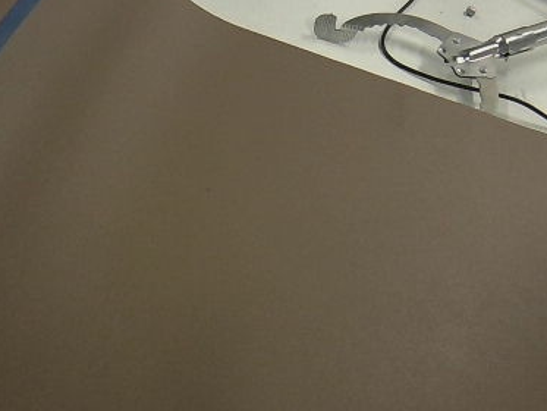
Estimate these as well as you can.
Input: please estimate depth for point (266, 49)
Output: About 36.6 cm
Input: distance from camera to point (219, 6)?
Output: About 55.8 cm
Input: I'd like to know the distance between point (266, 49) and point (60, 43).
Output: About 10.5 cm
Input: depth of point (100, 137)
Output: About 30.2 cm
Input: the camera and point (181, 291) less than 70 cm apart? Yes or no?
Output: Yes
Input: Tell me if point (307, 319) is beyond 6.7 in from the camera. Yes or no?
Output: Yes
